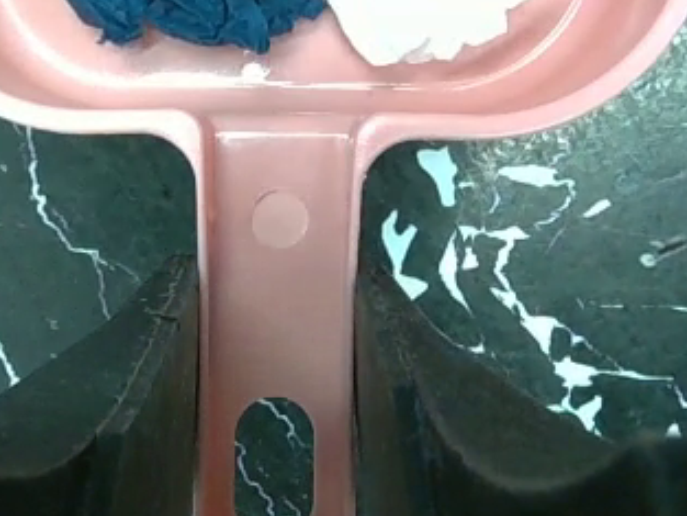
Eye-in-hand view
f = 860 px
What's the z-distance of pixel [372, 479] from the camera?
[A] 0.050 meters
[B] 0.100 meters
B
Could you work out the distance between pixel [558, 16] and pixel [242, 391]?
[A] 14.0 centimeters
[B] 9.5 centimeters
B
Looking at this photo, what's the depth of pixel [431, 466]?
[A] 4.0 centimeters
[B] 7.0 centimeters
B
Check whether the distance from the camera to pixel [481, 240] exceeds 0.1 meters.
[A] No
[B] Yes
B
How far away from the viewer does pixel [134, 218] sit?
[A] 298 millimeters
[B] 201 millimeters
B
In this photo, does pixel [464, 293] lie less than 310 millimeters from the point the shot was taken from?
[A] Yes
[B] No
A
